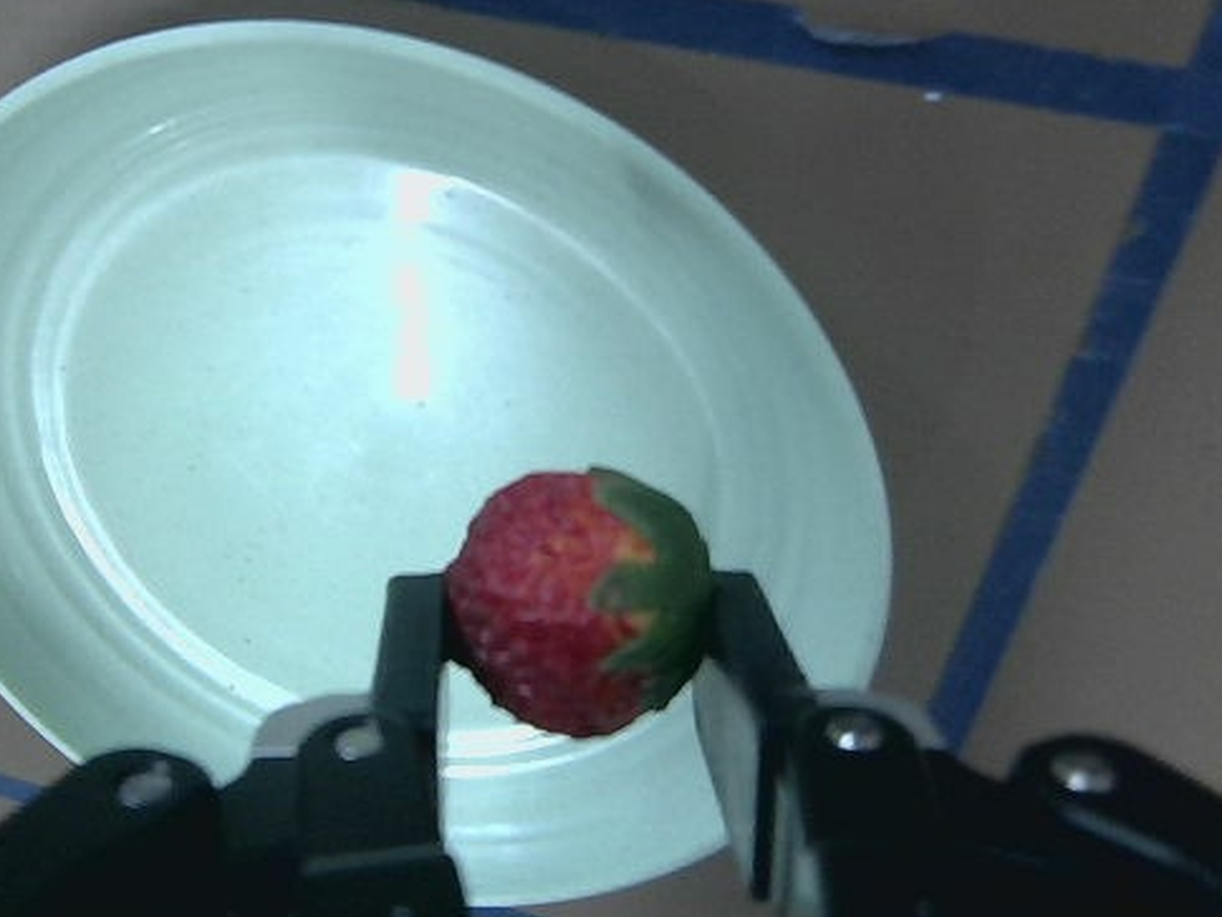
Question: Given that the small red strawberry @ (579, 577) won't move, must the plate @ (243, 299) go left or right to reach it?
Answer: right

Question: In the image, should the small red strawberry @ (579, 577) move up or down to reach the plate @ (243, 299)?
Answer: up

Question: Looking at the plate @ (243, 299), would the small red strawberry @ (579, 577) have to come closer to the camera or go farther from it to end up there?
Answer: farther

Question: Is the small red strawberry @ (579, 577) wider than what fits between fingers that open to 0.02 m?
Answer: Yes.

